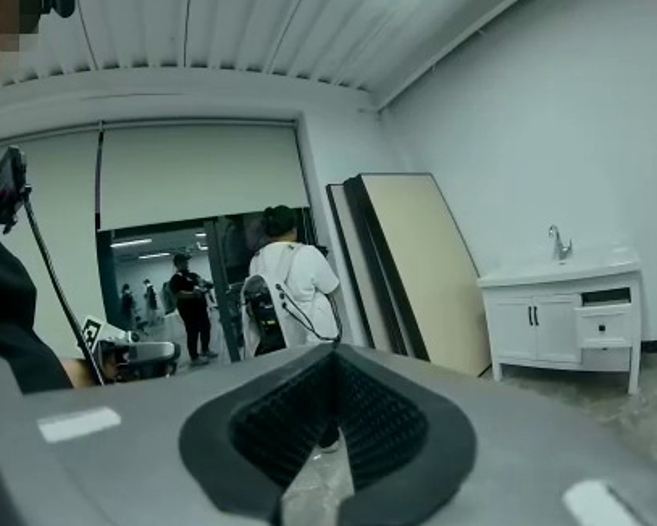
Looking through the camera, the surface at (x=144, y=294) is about 6 ft away.
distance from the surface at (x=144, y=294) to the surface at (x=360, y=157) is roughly 8 ft
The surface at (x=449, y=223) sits 7 ft from the camera.
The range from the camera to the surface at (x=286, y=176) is 7 ft.
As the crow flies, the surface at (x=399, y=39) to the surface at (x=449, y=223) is 6 ft.
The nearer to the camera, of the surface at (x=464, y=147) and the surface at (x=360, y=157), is the surface at (x=464, y=147).
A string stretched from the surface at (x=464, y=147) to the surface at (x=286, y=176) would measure 6 ft.
